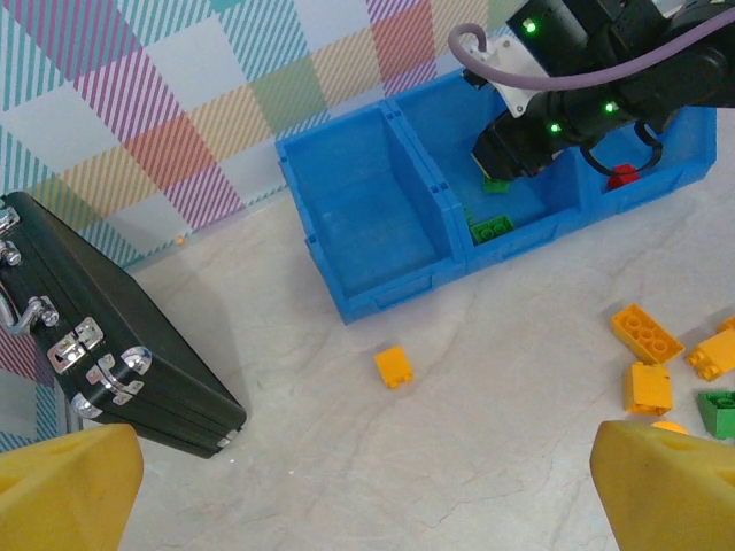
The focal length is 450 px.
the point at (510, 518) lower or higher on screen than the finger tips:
lower
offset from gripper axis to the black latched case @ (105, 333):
19.8cm to the left, then 11.8cm down
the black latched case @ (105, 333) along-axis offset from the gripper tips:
22.3cm
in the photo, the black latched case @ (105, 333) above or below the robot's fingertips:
above
